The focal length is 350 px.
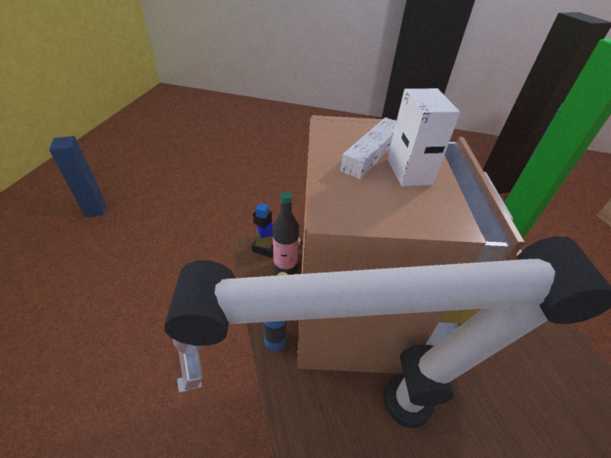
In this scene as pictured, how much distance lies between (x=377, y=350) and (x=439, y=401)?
6.31 inches

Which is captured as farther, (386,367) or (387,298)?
(386,367)

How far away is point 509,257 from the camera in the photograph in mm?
608

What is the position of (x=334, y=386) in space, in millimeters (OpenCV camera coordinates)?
(71, 392, 859)

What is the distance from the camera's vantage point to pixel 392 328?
735 mm

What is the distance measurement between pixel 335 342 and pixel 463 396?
367 mm

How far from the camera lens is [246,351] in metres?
1.885

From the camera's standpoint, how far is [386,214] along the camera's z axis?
58.4cm

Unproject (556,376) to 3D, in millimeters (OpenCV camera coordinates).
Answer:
(655, 386, 903)

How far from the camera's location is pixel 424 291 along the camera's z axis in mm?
476

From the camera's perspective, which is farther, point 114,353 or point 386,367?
point 114,353

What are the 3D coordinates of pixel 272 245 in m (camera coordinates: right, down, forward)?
(-0.110, 0.054, 1.142)

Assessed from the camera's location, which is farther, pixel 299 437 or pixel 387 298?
pixel 299 437

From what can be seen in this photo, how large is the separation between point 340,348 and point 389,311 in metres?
0.358

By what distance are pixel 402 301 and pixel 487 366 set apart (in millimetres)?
616

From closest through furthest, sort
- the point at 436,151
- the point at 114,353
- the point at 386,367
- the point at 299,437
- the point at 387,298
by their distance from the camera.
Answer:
the point at 387,298 → the point at 436,151 → the point at 299,437 → the point at 386,367 → the point at 114,353

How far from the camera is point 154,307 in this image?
2056 mm

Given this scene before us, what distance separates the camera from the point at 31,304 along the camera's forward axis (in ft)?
6.660

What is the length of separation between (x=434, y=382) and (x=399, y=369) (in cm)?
20.1

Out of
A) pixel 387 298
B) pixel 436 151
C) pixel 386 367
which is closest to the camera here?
pixel 387 298

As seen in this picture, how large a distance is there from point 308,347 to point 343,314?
35.6 cm

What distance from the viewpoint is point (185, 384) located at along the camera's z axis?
1.869ft

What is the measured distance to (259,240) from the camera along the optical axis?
1.112 metres
